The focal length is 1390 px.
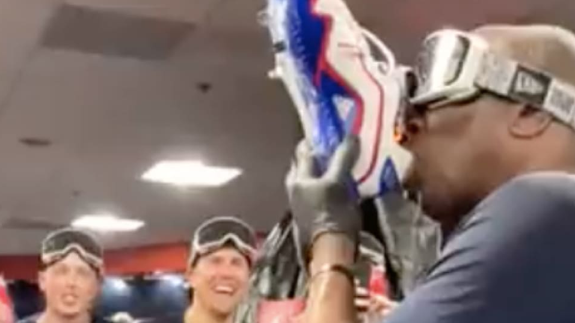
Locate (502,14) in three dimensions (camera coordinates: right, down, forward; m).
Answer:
(0.81, -0.56, 5.26)

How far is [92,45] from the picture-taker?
227 inches

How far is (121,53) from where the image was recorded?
587 cm

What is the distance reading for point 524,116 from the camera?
130 centimetres

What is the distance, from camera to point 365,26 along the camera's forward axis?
5372mm

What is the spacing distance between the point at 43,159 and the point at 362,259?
639 centimetres

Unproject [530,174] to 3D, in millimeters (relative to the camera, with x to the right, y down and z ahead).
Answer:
(217, 12, 1236)

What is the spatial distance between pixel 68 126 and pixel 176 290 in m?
5.14

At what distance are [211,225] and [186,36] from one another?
181 centimetres

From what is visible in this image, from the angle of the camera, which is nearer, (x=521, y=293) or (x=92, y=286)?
(x=521, y=293)

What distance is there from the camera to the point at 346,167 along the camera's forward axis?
1639 mm

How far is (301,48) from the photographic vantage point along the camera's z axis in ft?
5.73

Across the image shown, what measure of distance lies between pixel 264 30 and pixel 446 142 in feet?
13.1

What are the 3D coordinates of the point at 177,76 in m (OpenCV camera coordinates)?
(-0.50, -0.38, 6.23)

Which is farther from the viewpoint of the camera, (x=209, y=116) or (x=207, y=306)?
(x=209, y=116)

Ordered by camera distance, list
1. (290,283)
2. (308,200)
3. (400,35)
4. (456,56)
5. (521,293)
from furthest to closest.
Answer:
(400,35) → (290,283) → (308,200) → (456,56) → (521,293)

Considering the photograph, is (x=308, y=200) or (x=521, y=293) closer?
(x=521, y=293)

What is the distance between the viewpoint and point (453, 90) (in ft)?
4.35

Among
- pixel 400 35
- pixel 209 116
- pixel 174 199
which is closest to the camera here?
pixel 400 35

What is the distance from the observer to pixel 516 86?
129cm

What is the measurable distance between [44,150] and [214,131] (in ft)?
3.75

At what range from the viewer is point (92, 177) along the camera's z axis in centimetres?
870

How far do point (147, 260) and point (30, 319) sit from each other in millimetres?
8370
